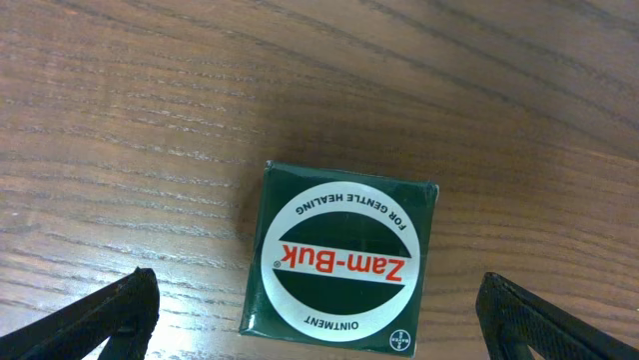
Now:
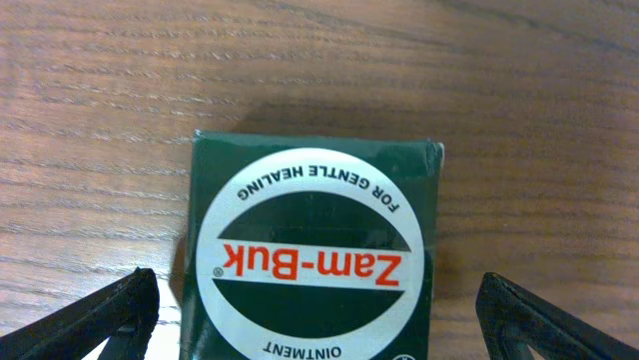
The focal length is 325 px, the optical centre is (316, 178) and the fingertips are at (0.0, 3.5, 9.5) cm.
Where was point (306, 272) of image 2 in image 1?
[339, 267]
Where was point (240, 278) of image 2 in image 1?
[292, 269]
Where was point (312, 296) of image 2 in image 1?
[341, 285]
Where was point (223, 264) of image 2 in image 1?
[281, 259]
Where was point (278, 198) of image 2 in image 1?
[324, 215]
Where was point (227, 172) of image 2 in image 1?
[289, 194]
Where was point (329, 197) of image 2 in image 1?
[359, 217]
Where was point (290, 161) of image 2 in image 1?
[334, 190]
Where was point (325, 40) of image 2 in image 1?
[355, 95]
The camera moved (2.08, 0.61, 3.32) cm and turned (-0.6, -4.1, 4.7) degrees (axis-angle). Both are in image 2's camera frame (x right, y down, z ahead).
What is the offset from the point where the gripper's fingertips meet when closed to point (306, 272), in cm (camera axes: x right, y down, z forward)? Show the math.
Match in image 1: (339, 267)
Lens distortion: small
Corrected for the turn = (339, 267) rotated by (0.6, 4.1, -4.7) degrees = (370, 261)
Disparity in x = 370 - 306 = 64 px
Pixels from centre = 370 - 316 = 54 px
Depth = (focal length · move right - pixels from centre · move ahead) / disparity = (325 · 2.08 - 54 · 3.32) / 64 = (676 - 179.28) / 64 = 496.72 / 64 = 7.8 cm
Right of the camera = (x - centre x) · depth / focal length = (306 - 316) · 7.8 / 325 = -0.2 cm
Down from the camera = (y - centre y) · depth / focal length = (272 - 178) · 7.8 / 325 = 2.3 cm
From the fingertips = (right, down, depth) - fingertips = (-0.2, 2.3, 7.8) - (0.0, 3.5, 9.5) = (-0.2, -1.2, -1.7) cm
Between the fingers? no
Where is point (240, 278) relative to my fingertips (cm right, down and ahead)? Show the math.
Match in image 1: (292, 269)
Lens distortion: small
Corrected for the turn = (292, 269) rotated by (0.6, 4.1, -4.7) degrees = (323, 266)
Disparity in x = 323 - 240 = 83 px
Pixels from centre = 323 - 316 = 7 px
Depth = (focal length · move right - pixels from centre · move ahead) / disparity = (325 · 2.08 - 7 · 3.32) / 83 = (676 - 23.24) / 83 = 652.76 / 83 = 7.9 cm
Right of the camera = (x - centre x) · depth / focal length = (240 - 316) · 7.9 / 325 = -1.8 cm
Down from the camera = (y - centre y) · depth / focal length = (278 - 178) · 7.9 / 325 = 2.4 cm
From the fingertips = (right, down, depth) - fingertips = (-1.8, 2.4, 7.9) - (0.0, 3.5, 9.5) = (-1.8, -1.1, -1.6) cm
Between the fingers? maybe
